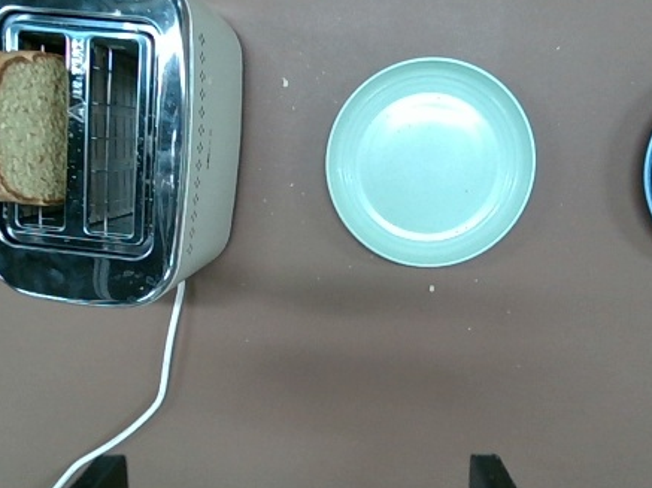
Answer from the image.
Q1. Measure the width of the mint-green plate from the image. Measure in metres. Just the number.
A1. 0.198

Q2. Out of the mint-green plate and the bread slice at column 15, row 106, which one is the farther away?
A2. mint-green plate

Q3. i need the depth for the toaster
Measure in metres. Just the number.
A3. 0.394

